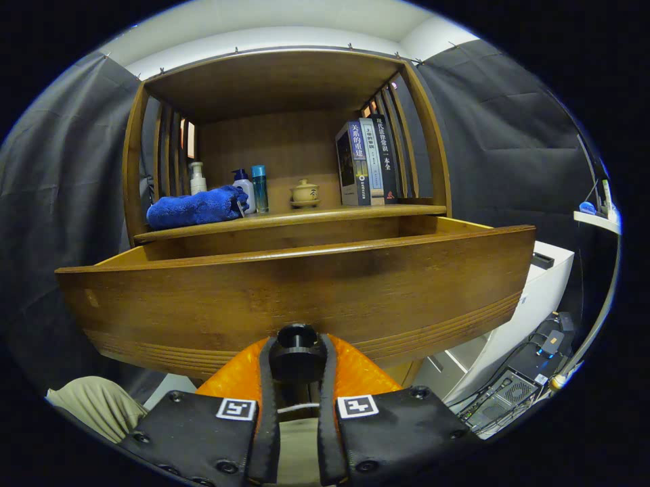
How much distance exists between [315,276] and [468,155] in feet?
4.351

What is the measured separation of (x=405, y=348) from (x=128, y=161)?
1.587 ft

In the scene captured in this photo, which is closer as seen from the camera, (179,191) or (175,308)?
(175,308)

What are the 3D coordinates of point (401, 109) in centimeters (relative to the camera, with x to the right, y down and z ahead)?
(18.6, -35.2, 39.6)

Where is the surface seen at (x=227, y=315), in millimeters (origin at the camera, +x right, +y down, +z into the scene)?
(-65, 56, 133)

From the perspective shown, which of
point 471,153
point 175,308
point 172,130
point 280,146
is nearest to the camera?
point 175,308

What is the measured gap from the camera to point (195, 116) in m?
0.478

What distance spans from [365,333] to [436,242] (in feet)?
0.302

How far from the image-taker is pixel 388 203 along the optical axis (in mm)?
520

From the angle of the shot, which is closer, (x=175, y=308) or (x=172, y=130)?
(x=175, y=308)

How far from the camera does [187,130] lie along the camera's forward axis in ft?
1.526

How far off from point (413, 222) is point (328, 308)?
330 millimetres

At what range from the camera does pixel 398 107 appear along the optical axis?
39.5 centimetres

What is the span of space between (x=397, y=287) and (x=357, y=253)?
0.043m

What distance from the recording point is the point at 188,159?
505mm

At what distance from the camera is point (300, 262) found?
0.133 metres

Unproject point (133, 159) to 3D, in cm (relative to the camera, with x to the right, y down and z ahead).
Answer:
(-32.5, -17.9, 25.0)

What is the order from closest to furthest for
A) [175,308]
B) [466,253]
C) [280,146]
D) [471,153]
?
[175,308] → [466,253] → [280,146] → [471,153]

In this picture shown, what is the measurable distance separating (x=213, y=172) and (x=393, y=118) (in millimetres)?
549

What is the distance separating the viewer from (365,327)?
15.0 centimetres

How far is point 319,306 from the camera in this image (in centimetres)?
14.1

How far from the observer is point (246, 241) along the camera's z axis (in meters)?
0.403

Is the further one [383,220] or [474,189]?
[474,189]
